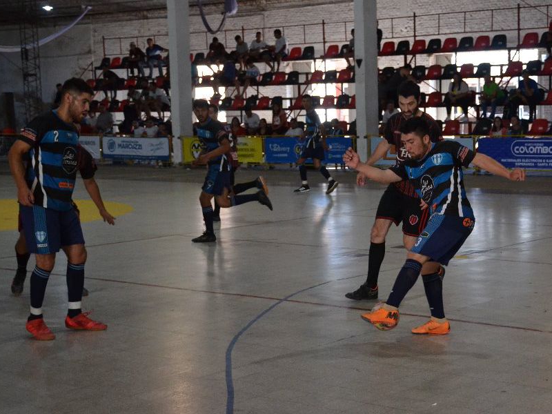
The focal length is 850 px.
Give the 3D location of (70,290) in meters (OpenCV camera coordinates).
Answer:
(-1.68, 0.69, 6.93)

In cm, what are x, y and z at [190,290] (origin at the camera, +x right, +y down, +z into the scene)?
(-86, 84, 847)

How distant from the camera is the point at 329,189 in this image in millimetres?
18181

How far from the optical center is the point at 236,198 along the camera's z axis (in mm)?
12801

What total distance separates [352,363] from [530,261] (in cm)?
448

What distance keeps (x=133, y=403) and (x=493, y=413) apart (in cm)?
210

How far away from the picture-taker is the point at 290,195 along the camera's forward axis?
1798 centimetres

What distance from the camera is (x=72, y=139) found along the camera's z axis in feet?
22.0

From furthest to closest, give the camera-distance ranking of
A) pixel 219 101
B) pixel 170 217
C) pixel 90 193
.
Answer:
1. pixel 219 101
2. pixel 170 217
3. pixel 90 193

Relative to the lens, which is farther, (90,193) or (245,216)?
(245,216)

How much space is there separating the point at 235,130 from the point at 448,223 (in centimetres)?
2130

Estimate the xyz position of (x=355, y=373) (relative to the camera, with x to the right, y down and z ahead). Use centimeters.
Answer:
(53, 110, 559)

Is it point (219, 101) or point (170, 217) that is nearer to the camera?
point (170, 217)

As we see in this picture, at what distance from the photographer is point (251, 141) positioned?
26083 mm

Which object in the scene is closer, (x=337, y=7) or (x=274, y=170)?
(x=274, y=170)

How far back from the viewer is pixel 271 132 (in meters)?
26.8

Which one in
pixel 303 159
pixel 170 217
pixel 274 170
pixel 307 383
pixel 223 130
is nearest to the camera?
pixel 307 383

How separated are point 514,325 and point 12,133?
106 ft

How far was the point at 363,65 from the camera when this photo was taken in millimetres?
24392

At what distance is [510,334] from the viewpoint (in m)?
6.49

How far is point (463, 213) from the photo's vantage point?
20.9 ft

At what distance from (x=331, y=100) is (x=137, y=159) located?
702cm

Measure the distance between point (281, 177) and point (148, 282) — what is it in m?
14.1
